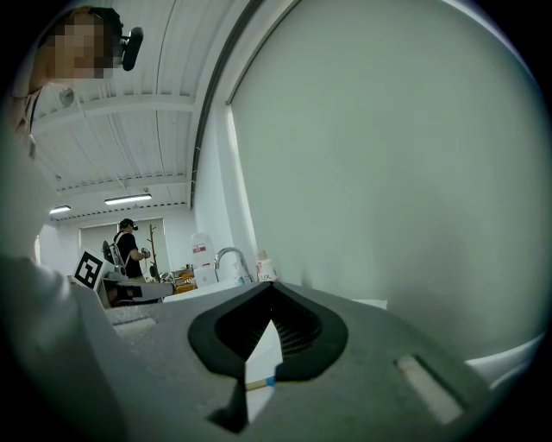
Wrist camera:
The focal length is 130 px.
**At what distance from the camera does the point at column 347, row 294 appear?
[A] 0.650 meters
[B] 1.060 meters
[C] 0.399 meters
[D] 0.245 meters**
[C]

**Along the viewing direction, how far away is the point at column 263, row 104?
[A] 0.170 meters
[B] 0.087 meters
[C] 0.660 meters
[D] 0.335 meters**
[C]

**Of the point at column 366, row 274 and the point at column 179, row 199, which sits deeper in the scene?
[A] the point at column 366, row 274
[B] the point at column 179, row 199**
[B]

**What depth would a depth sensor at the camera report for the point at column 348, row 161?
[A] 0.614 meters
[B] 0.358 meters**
[B]

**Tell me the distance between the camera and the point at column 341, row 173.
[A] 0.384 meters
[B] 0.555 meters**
[A]

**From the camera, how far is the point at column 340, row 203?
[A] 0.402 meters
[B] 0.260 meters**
[A]

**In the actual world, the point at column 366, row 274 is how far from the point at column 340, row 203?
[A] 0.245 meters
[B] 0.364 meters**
[A]

